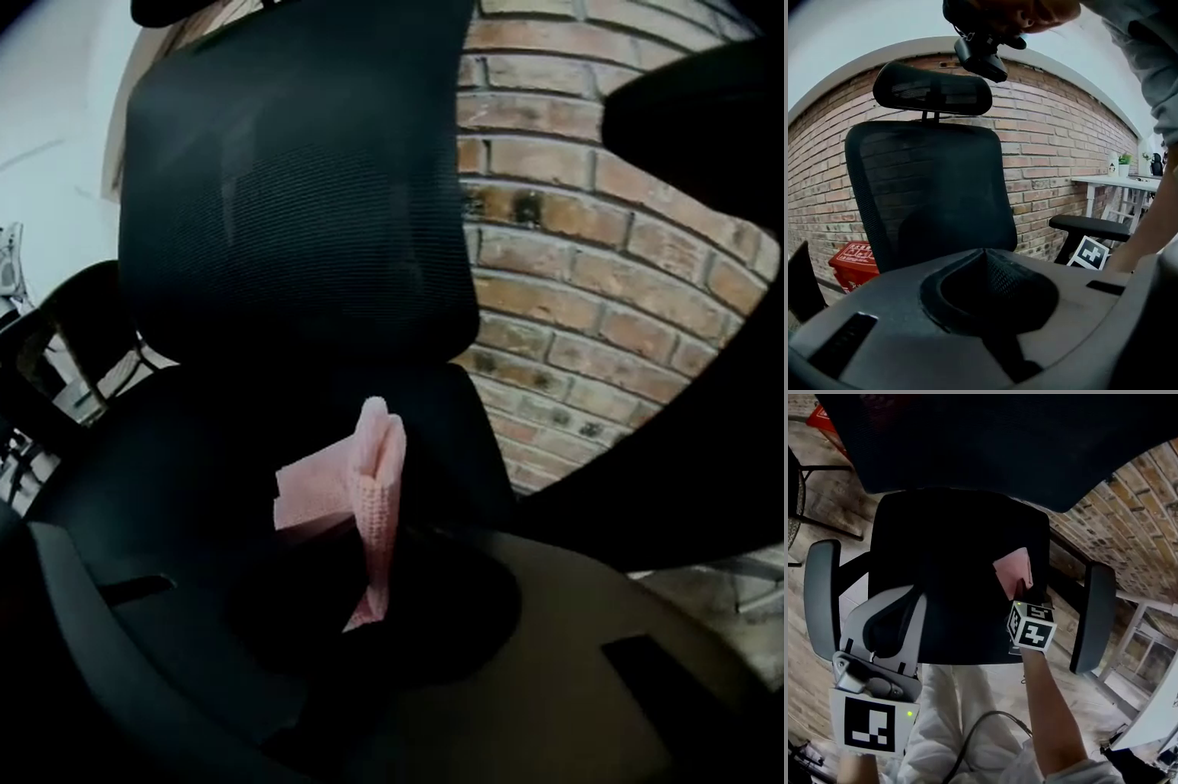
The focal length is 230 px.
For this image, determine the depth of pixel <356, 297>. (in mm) Approximately 216 mm
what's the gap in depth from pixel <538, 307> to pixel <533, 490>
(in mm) Approximately 171 mm
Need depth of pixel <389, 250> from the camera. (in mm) Approximately 191 mm
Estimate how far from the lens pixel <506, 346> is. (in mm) Approximately 330 mm
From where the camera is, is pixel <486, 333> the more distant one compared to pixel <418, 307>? Yes
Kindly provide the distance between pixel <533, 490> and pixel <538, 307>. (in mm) Approximately 390 mm
